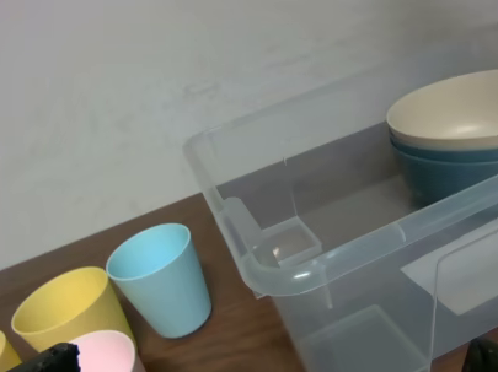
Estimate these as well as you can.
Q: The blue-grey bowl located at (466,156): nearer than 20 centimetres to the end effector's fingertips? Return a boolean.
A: False
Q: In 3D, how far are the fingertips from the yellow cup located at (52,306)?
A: I'd put it at 30.7 centimetres.
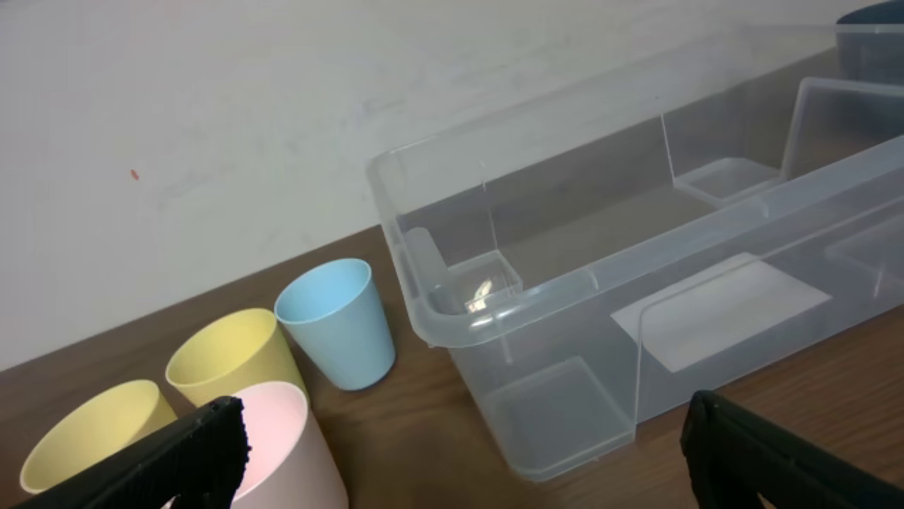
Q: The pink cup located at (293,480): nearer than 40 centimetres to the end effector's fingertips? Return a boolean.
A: True
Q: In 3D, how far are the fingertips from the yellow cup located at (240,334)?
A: I'd put it at 30.1 centimetres.
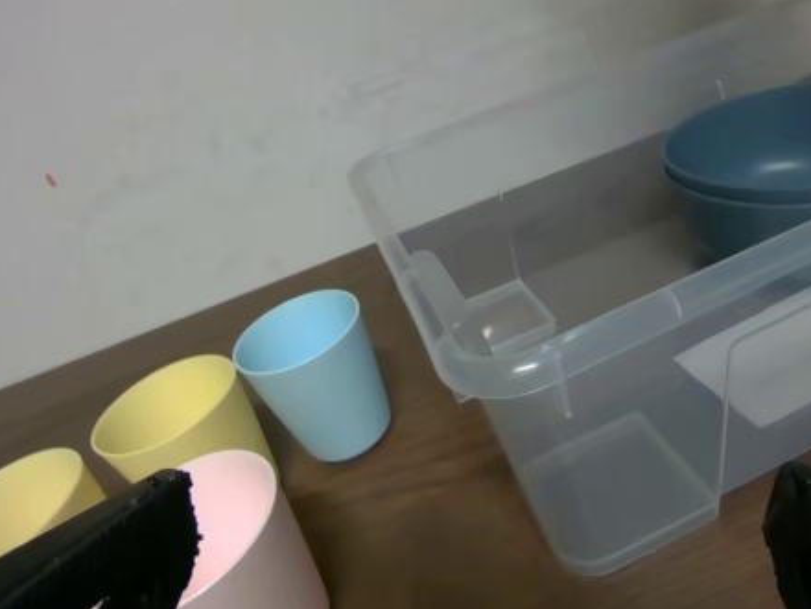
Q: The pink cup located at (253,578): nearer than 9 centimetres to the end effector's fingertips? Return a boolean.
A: False
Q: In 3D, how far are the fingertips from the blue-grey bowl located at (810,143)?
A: I'd put it at 44.5 centimetres.
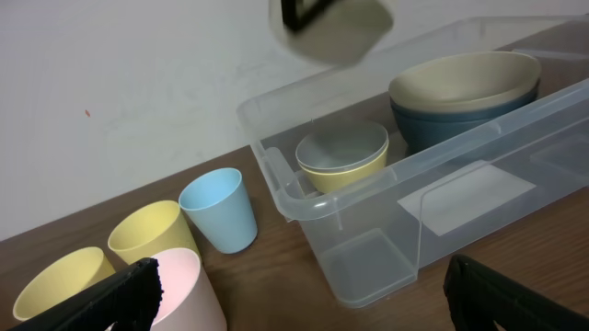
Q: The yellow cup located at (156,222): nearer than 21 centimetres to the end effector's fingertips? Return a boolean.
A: False
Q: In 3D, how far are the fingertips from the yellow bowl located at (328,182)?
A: I'd put it at 26.6 centimetres.
